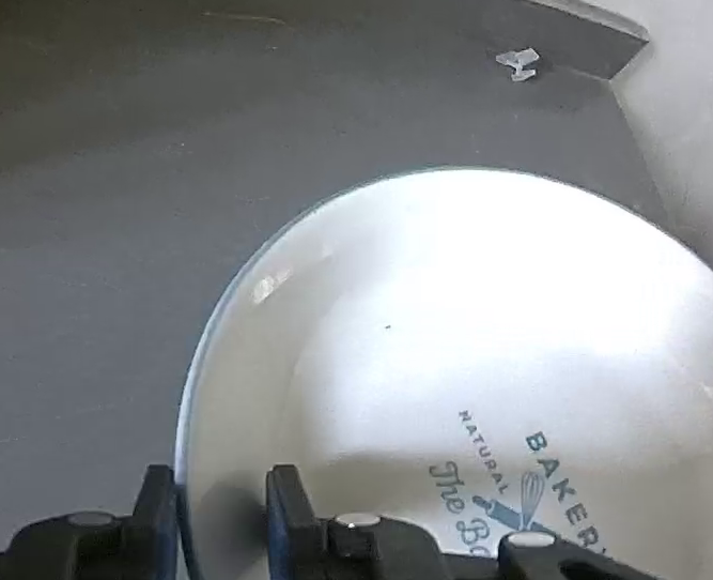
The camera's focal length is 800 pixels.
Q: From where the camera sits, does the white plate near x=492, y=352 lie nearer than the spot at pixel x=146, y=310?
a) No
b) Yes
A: b)
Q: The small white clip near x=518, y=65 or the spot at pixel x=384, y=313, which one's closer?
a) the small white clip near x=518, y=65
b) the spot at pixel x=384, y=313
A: b)
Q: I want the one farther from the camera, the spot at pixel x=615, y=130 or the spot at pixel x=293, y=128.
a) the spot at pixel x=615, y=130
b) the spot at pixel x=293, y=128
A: a)
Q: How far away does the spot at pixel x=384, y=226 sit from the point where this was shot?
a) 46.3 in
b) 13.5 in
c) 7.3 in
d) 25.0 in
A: c)
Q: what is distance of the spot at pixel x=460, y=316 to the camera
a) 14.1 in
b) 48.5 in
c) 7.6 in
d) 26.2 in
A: c)
